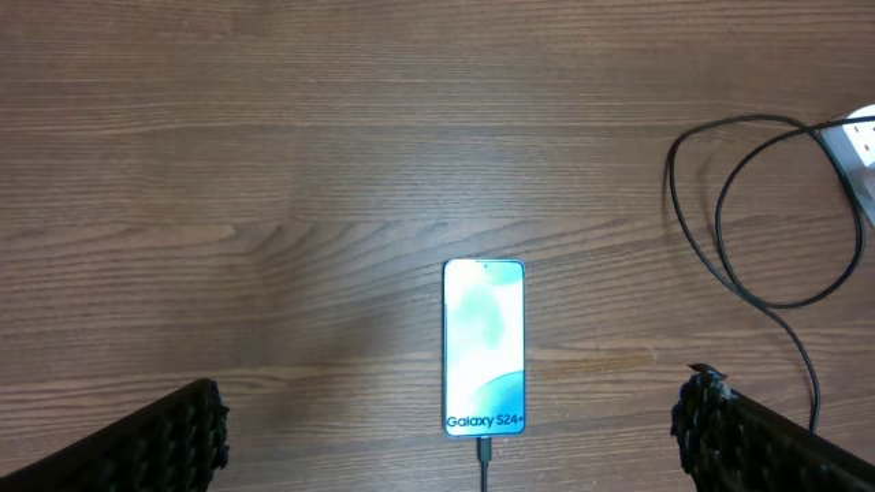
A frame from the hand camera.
<question>How wide should I open the fingers to get around the phone, in centimetres?</question>
<answer>about 7.4 cm</answer>
<question>distance from camera to the phone, in centimetres?</question>
<answer>about 40.7 cm</answer>
<question>What is the true length of the phone, not its size in pixels, in centimetres?</question>
<answer>about 15.7 cm</answer>
